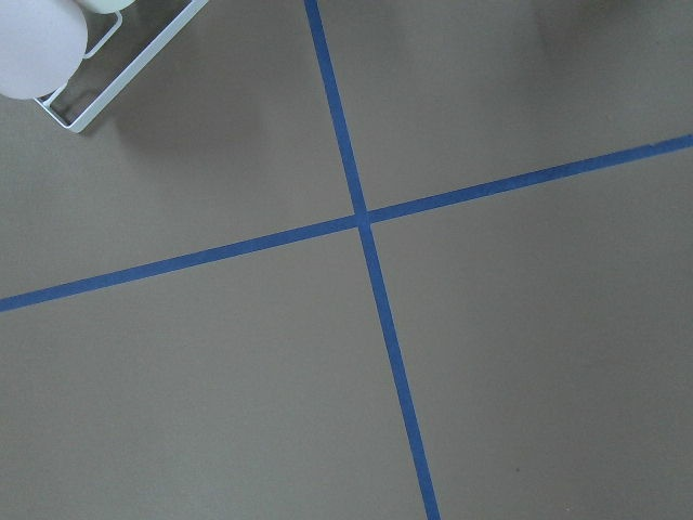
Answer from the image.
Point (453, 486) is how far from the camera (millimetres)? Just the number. 395
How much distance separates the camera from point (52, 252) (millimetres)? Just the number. 402
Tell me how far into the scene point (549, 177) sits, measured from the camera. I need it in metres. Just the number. 0.394
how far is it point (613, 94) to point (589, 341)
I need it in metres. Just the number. 0.194
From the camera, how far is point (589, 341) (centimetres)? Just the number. 39.3
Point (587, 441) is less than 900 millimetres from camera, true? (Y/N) Y
